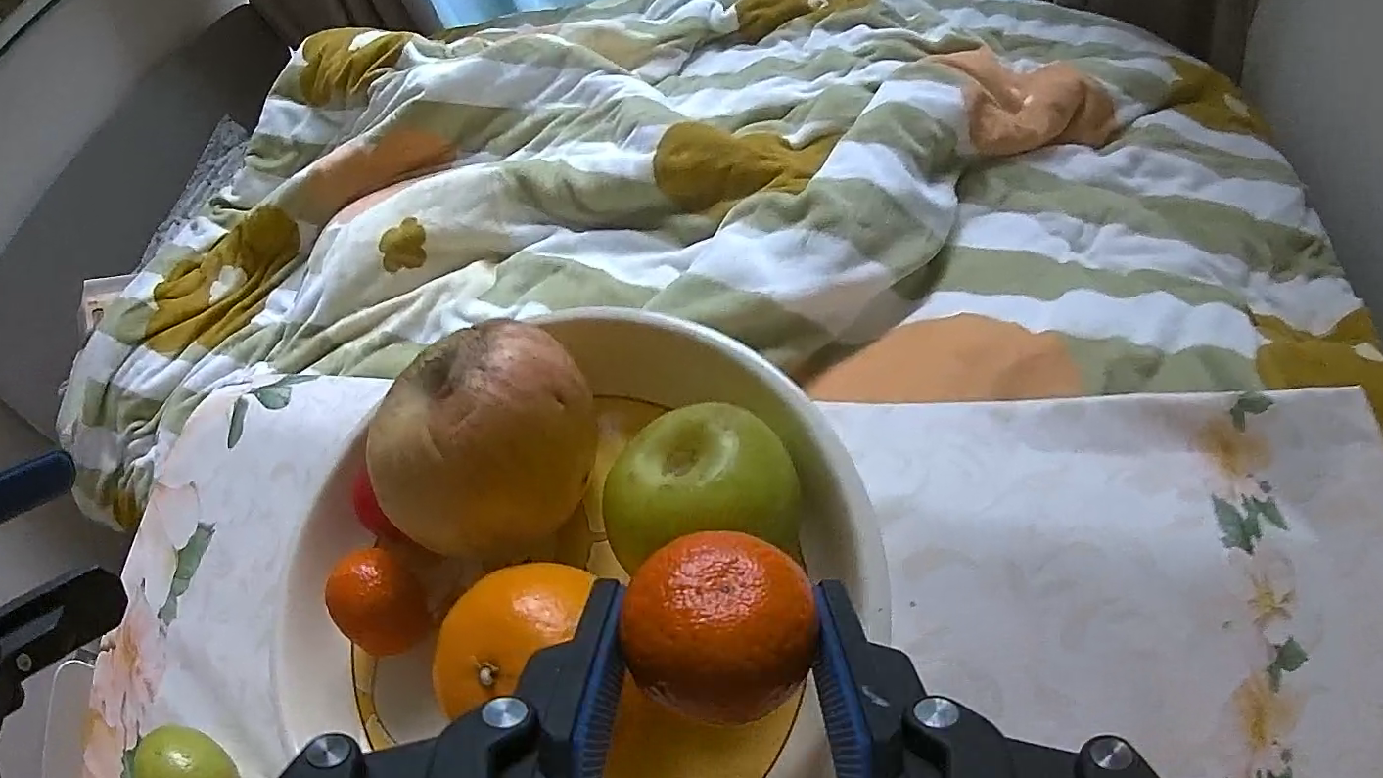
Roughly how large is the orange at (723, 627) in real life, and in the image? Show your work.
Physical size ≈ 3.4 cm
Opposite edges: (621, 627), (816, 627)
Apparent size = 816 - 621 = 195 px
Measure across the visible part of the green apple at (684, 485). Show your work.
Physical size ≈ 4.8 cm
Opposite edges: (602, 495), (796, 472)
Apparent size = √((796 - 602)² + (495 - 472)²) = 195 px
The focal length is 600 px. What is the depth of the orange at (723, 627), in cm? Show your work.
Distance from the camera = focal length × physical size / apparent size = 600 × 3.4 / 195 = 10.5 cm
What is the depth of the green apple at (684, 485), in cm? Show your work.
Distance from the camera = focal length × physical size / apparent size = 600 × 4.8 / 195 = 14.8 cm
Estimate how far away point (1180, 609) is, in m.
0.14
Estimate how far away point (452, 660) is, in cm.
12.7
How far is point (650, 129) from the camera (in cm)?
54.7
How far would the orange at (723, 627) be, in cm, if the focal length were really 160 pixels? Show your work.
Distance from the camera = focal length × physical size / apparent size = 160 × 3.4 / 195 = 2.8 cm
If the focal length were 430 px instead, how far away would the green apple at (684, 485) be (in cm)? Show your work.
Distance from the camera = focal length × physical size / apparent size = 430 × 4.8 / 195 = 10.6 cm
